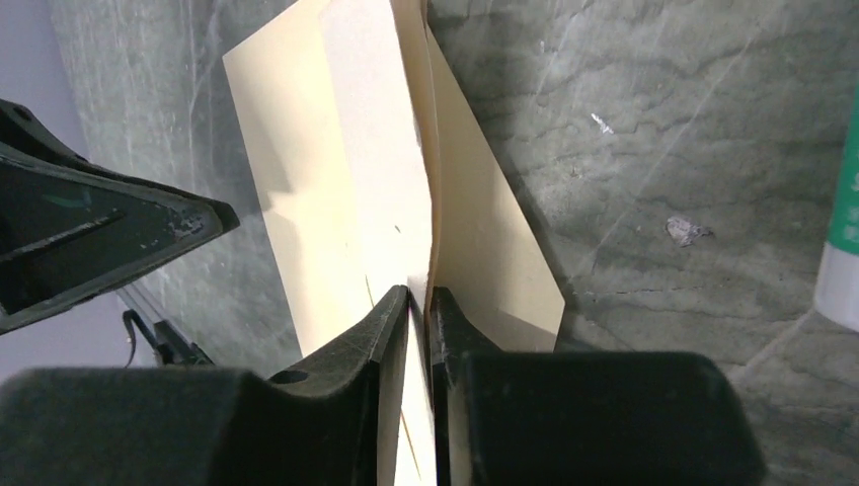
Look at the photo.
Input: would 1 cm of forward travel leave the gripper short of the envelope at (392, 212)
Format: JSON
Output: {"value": true}
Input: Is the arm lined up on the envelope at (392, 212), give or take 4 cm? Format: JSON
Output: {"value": true}
